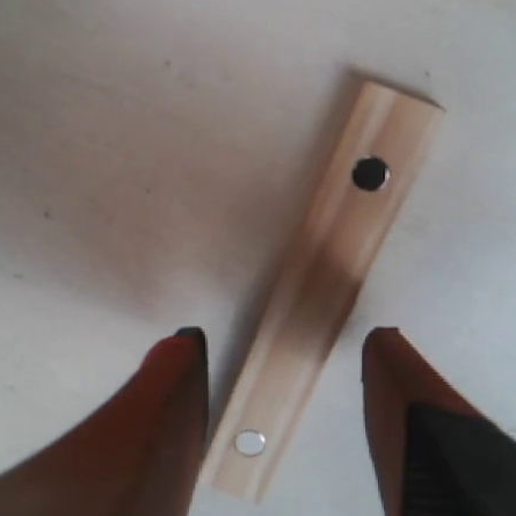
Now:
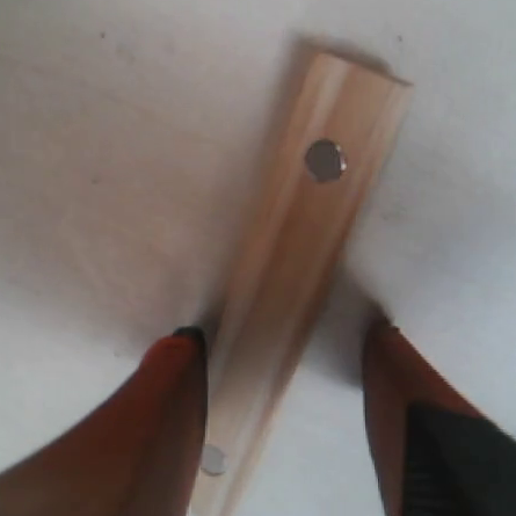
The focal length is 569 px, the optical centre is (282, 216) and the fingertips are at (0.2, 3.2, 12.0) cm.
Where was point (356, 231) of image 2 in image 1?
[389, 238]
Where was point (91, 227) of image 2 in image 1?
[140, 231]
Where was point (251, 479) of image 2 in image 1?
[282, 462]
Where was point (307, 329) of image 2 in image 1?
[342, 322]
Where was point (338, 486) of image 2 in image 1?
[361, 471]
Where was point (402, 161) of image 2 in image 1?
[427, 180]
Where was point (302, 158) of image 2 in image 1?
[350, 171]
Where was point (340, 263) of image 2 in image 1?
[373, 265]
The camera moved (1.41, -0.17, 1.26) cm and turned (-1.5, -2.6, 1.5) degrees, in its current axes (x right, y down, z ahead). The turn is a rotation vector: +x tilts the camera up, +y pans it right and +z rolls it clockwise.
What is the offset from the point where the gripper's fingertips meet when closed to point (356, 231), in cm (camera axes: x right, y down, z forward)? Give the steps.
In image 1: (389, 238)
Lens distortion: small
Without the rotation = (389, 238) rotated by (1.5, 2.6, -1.5) degrees = (416, 220)
Shift in x = 416 - 356 = 60 px
Pixels from centre = 416 - 282 = 134 px
Depth = (focal length * move right - pixels from centre * move ahead) / shift = (569 * 1.41 - 134 * 1.26) / 60 = (802.29 - 168.84) / 60 = 633.45 / 60 = 10.6 cm
Right of the camera = (x - centre x) * depth / focal length = (356 - 282) * 10.6 / 569 = 1.4 cm
Down from the camera = (y - centre y) * depth / focal length = (231 - 216) * 10.6 / 569 = 0.3 cm
Offset = (right, down, depth) - fingertips = (1.4, 0.3, 10.6) - (0.2, 3.2, 12.0) = (1.2, -2.9, -1.4) cm
Is that point where the fingertips would close? no
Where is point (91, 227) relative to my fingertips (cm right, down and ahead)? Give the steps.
In image 1: (140, 231)
Lens distortion: small
Without the rotation = (140, 231) rotated by (1.5, 2.6, -1.5) degrees = (167, 219)
Shift in x = 167 - 91 = 76 px
Pixels from centre = 167 - 282 = -115 px
Depth = (focal length * move right - pixels from centre * move ahead) / shift = (569 * 1.41 - (-115) * 1.26) / 76 = (802.29 - (-144.9)) / 76 = 947.19 / 76 = 12.5 cm
Right of the camera = (x - centre x) * depth / focal length = (91 - 282) * 12.5 / 569 = -4.2 cm
Down from the camera = (y - centre y) * depth / focal length = (227 - 216) * 12.5 / 569 = 0.2 cm
Offset = (right, down, depth) - fingertips = (-4.2, 0.2, 12.5) - (0.2, 3.2, 12.0) = (-4.4, -3.0, 0.5) cm
Is that point where the fingertips would close? no
